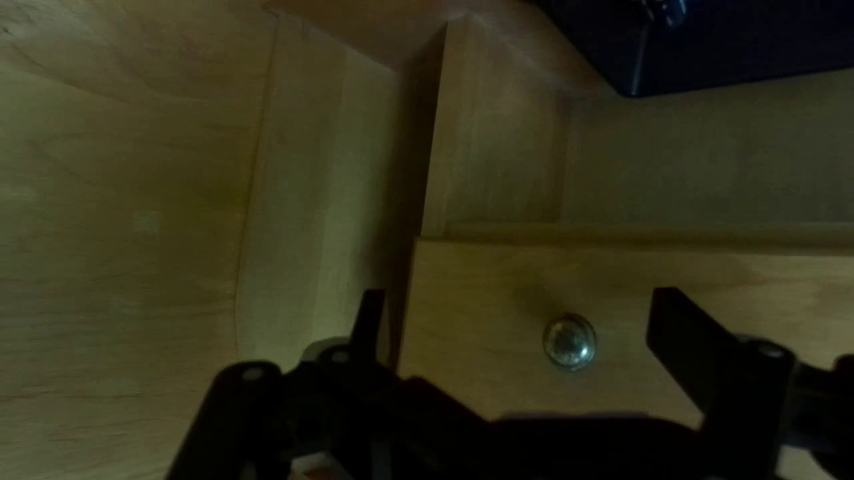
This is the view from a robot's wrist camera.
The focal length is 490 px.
Input: Any idea how wide the round metal knob located at 569,341 is (inches)?
Output: 0.8 inches
Input: How far away from the viewer does the round metal knob located at 569,341 sit?
A: 2.0 inches
B: 7.2 inches
C: 13.6 inches
D: 3.8 inches
Output: B
Input: What depth would a depth sensor at the camera report for the wooden side panel located at 133,267?
A: 15.4 inches
B: 10.5 inches
Output: B
